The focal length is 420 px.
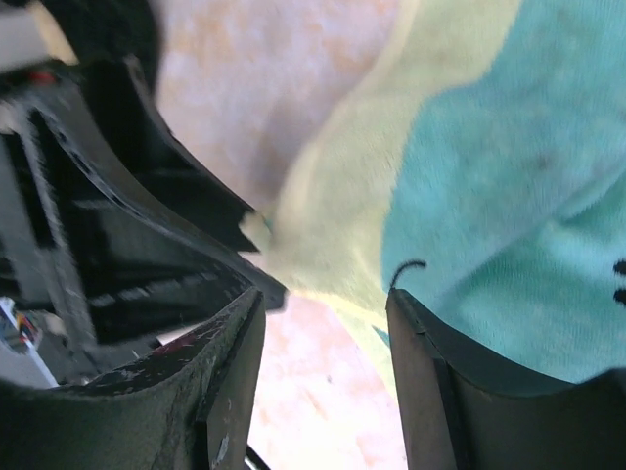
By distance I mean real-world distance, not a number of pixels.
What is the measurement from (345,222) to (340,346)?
0.081 meters

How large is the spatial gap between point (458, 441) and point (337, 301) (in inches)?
6.60

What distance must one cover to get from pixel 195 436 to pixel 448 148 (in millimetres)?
144

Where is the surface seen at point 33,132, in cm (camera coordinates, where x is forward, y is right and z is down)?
(13.4, -8.5, -3.1)

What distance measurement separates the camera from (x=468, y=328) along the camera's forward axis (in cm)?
19.7

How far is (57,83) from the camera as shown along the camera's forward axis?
0.467ft

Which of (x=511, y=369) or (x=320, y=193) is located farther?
(x=320, y=193)

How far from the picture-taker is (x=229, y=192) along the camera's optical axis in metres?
0.222

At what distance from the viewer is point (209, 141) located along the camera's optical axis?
28.8 centimetres

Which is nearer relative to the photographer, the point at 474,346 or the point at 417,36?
the point at 474,346

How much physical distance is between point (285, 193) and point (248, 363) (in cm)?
11.9

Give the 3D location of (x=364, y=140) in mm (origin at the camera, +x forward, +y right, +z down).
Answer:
(191, 23, -43)

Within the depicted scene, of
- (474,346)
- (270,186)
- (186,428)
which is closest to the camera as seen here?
(186,428)

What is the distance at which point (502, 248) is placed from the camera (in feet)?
0.564

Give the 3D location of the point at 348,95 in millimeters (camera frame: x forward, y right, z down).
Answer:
(232, 20, -77)

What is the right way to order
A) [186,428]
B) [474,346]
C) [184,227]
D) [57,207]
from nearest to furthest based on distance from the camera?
[186,428], [474,346], [57,207], [184,227]

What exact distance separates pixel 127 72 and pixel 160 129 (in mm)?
28

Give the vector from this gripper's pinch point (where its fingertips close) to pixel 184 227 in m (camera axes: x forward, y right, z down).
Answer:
(0.019, -0.055, -0.024)

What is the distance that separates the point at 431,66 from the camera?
199mm

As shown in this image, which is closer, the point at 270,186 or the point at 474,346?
the point at 474,346

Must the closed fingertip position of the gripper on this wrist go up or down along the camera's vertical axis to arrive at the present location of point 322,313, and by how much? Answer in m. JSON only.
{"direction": "down", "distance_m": 0.025}

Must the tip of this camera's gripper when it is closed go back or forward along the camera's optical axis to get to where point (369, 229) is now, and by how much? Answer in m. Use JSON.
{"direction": "forward", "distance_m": 0.055}

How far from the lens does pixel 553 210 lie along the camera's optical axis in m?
0.167

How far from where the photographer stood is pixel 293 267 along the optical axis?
0.228 metres

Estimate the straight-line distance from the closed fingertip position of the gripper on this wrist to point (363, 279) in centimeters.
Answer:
7.0

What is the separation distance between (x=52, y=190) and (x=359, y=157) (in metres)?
0.119

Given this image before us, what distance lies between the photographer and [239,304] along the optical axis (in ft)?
0.412
